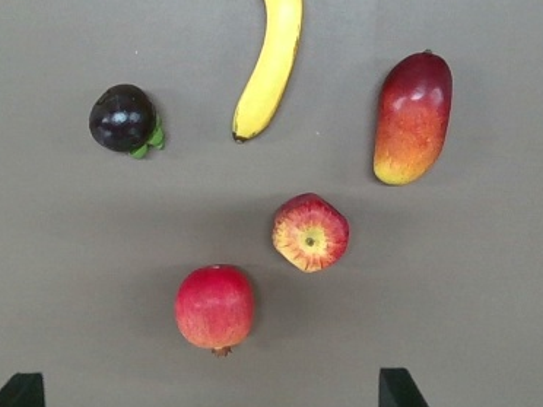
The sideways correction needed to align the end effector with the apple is 6.5 centimetres right.
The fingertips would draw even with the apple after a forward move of 33.9 centimetres.
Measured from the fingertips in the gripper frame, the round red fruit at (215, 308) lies 2.3 centimetres left, 9.4 centimetres down and 34.3 centimetres forward.
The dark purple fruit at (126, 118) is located 36.9 centimetres from the end effector's fingertips.
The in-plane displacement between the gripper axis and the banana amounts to 2.8 centimetres right and 15.4 centimetres up.
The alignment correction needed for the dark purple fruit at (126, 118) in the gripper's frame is 10.1 centimetres left and 7.7 centimetres up.
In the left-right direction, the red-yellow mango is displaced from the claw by 15.0 centimetres right.
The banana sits 50.3 centimetres from the camera.
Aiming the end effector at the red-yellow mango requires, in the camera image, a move up.
